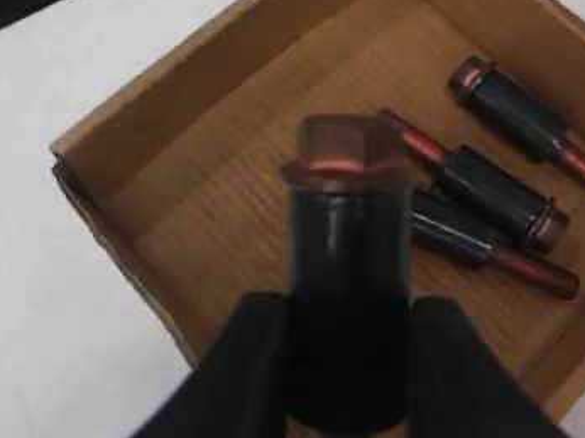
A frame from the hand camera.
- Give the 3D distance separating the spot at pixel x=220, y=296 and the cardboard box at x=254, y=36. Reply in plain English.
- Estimated: 8.8 centimeters.
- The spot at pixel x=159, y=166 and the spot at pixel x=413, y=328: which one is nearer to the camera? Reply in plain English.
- The closer one is the spot at pixel x=413, y=328.
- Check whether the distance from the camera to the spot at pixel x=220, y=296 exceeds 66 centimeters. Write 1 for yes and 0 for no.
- 0
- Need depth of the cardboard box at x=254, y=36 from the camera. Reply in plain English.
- I'd say 28.3 centimeters.
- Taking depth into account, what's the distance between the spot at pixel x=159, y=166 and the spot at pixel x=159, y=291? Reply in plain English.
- Estimated: 4.6 centimeters.
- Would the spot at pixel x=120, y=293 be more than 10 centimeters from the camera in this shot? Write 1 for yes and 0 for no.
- 1
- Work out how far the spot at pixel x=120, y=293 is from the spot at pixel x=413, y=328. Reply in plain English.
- My estimate is 18.5 centimeters.
